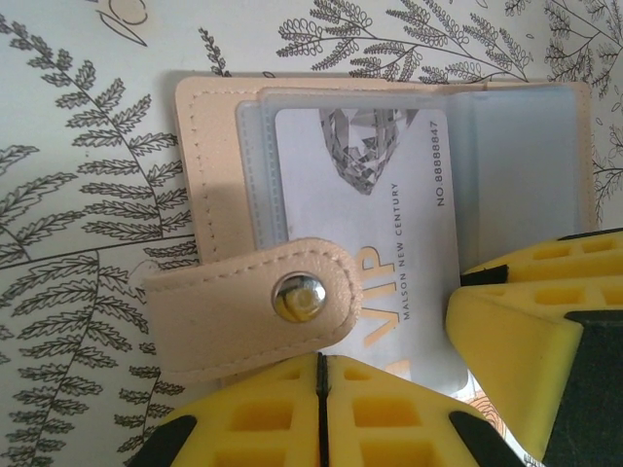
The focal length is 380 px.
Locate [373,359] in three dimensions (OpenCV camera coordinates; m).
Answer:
(0.016, 0.034, 0.102)

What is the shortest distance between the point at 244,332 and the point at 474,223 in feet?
0.28

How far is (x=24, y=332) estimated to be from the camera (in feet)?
0.24

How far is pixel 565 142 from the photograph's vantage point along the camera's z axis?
13.9 centimetres

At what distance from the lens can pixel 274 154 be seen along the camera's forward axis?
92 millimetres

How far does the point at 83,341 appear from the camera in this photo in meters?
0.08

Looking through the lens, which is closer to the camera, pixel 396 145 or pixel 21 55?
pixel 21 55

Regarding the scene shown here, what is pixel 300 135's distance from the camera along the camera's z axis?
3.69 inches

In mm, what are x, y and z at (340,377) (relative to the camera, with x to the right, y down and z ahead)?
(5, 29, 77)

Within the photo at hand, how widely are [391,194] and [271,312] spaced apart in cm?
5.0

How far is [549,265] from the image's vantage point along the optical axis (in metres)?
0.10

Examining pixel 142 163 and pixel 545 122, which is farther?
pixel 545 122

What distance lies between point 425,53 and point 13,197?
11.9 cm

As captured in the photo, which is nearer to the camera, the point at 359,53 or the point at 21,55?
the point at 21,55

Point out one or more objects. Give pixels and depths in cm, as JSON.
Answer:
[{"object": "holder", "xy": [209, 165], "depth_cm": 8.8}, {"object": "desk", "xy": [58, 117], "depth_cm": 7.5}]

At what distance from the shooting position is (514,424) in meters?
0.09

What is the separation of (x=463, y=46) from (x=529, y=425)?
0.12 m

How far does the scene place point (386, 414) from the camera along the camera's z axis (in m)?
0.07
